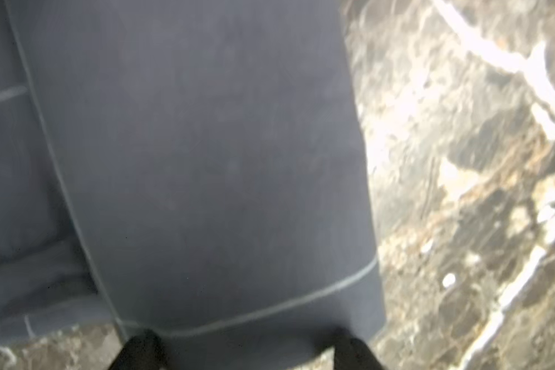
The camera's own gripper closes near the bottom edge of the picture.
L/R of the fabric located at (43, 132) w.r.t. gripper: left
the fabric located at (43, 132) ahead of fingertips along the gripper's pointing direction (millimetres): 25
